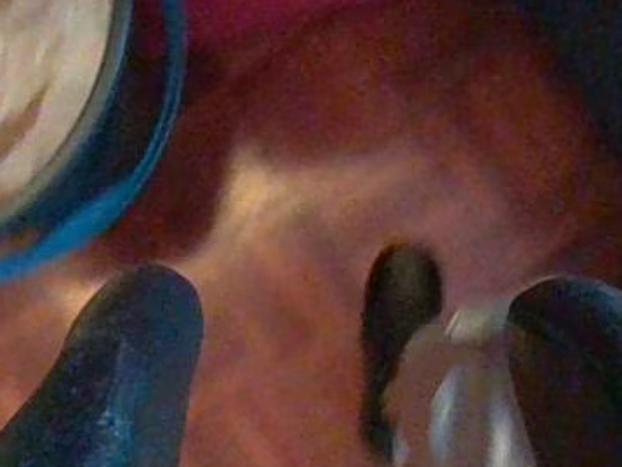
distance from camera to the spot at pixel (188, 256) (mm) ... 624
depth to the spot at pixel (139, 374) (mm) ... 71
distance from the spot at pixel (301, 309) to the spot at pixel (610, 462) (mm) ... 555
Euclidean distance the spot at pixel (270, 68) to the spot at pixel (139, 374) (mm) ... 588
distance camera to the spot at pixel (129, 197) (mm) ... 457
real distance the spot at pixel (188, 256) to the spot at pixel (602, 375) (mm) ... 566
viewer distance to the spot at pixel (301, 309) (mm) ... 624
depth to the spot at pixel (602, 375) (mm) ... 76
